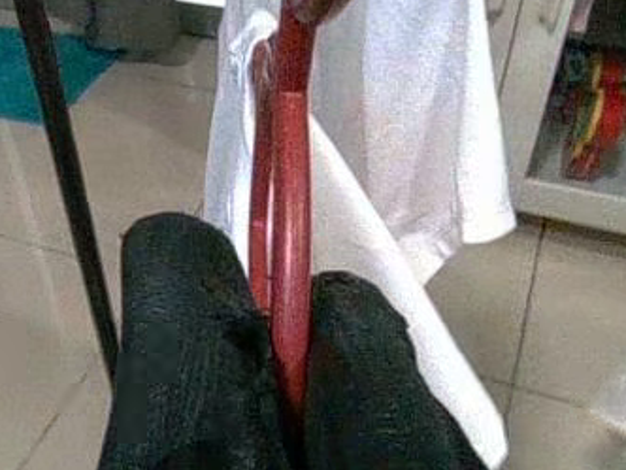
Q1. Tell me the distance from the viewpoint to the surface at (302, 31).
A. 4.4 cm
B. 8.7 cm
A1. B. 8.7 cm

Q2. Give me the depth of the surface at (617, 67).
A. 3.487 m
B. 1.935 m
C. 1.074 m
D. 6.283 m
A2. C. 1.074 m

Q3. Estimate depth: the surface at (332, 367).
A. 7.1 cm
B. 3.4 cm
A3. A. 7.1 cm

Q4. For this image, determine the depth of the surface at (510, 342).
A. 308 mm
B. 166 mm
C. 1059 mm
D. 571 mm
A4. C. 1059 mm

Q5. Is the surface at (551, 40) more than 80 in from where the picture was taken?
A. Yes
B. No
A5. B. No

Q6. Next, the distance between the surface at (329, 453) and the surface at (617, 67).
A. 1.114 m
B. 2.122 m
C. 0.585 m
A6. A. 1.114 m

